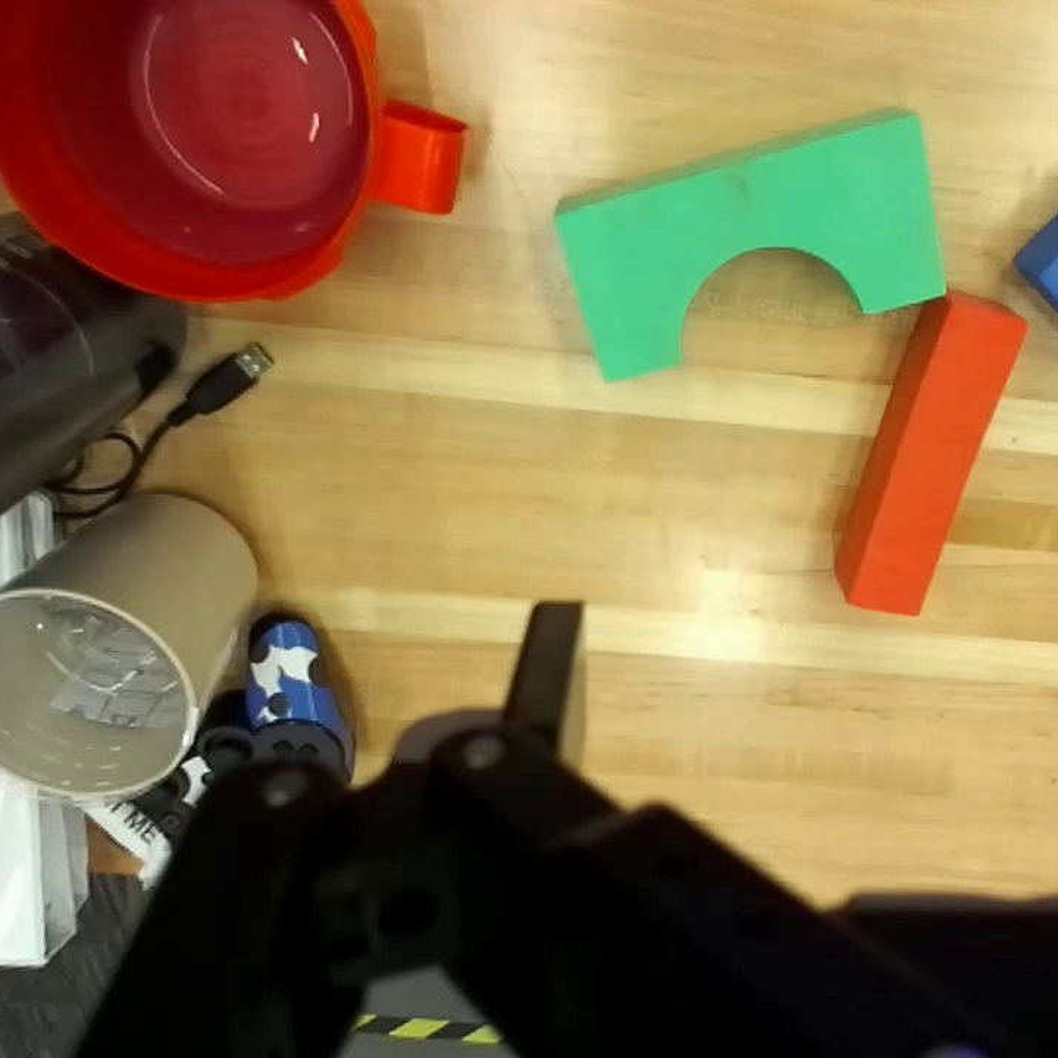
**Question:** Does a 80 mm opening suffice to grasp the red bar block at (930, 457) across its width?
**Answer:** yes

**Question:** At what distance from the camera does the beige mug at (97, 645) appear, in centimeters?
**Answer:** approximately 48.1 cm

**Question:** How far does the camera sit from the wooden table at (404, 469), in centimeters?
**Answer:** approximately 51.1 cm

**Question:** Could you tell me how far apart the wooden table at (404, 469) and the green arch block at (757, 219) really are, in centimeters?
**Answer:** approximately 20.3 cm

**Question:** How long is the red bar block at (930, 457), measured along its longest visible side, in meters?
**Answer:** approximately 0.151 m

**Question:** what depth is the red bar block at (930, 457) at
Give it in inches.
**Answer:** approximately 19.0 in

